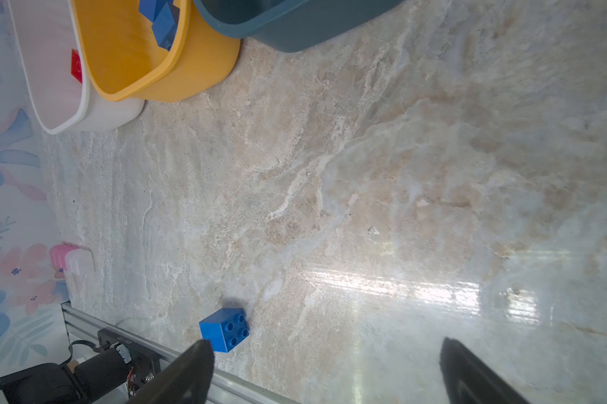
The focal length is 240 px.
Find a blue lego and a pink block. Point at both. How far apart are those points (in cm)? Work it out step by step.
Blue lego: pixel (224, 328), depth ≈ 25.9 cm
Pink block: pixel (58, 252), depth ≈ 49.1 cm
Offset in the image plane ≈ 43.8 cm
Depth offset = 49.1 - 25.9 = 23.2 cm
Straight-line distance = sqrt(offset in the image plane^2 + depth offset^2) = sqrt(43.8^2 + 23.2^2) = 49.6 cm
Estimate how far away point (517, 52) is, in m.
0.14
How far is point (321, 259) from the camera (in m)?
0.22
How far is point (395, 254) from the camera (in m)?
0.19
